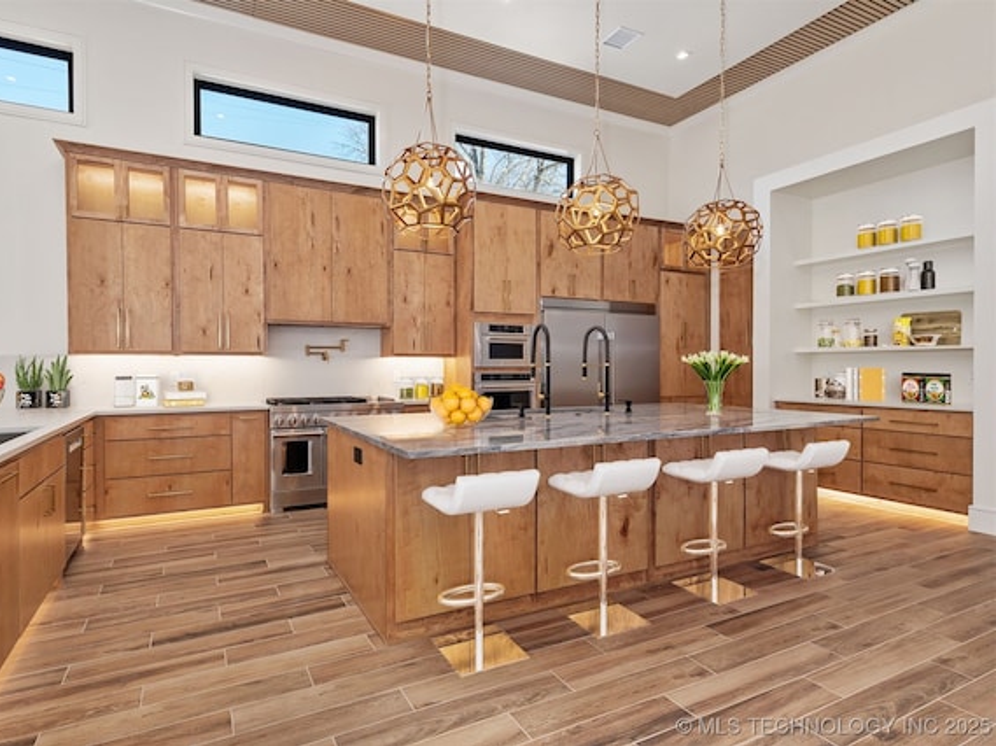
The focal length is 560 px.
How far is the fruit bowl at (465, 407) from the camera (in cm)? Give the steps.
Edge pixels: (429, 405), (492, 405)
Actual span ≈ 30.4 cm
Apparent span = 492 - 429 = 63 px
Depth = focal length × actual span / apparent span = 560 × 30.4 / 63 = 270.2 cm
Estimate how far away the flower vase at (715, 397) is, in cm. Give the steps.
Edge pixels: (714, 379), (714, 415)
Actual span ≈ 21.9 cm
Apparent span = 415 - 379 = 36 px
Depth = focal length × actual span / apparent span = 560 × 21.9 / 36 = 340.7 cm
